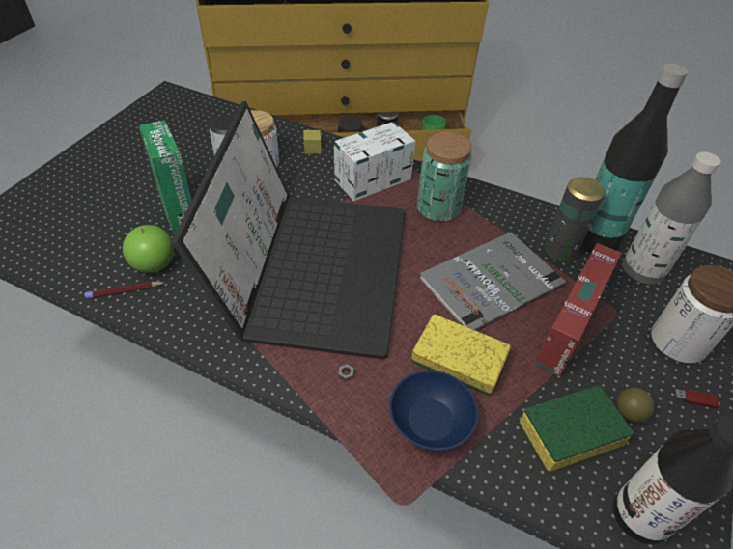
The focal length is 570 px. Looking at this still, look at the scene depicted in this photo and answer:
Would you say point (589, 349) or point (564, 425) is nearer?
point (564, 425)

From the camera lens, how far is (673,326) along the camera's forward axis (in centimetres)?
77.0

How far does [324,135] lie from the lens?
3.714 feet

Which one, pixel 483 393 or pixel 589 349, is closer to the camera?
pixel 483 393

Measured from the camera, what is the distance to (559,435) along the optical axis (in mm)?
682

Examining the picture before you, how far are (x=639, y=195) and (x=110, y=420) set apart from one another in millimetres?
1281

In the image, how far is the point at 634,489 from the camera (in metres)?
0.61

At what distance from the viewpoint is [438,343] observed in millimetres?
773

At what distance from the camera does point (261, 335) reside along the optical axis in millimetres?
788

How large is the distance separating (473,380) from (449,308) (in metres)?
0.14

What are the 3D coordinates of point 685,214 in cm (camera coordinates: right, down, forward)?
(43.6, -8.2, 79.2)

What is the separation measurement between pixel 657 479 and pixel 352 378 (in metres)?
0.37

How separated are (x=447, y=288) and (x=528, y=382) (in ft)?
0.59

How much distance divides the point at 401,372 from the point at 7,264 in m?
0.62

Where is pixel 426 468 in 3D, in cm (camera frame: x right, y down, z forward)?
(7.1, 23.1, 68.1)

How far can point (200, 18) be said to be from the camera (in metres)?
1.60

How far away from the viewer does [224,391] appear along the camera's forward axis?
4.882 ft

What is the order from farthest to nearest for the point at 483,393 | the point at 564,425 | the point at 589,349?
the point at 589,349, the point at 483,393, the point at 564,425

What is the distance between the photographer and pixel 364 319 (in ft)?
2.67

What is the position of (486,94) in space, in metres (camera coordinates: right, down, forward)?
(0.523, -0.790, 2.525)

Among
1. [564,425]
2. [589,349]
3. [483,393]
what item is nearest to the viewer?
[564,425]

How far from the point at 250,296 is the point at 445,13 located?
48.21 inches
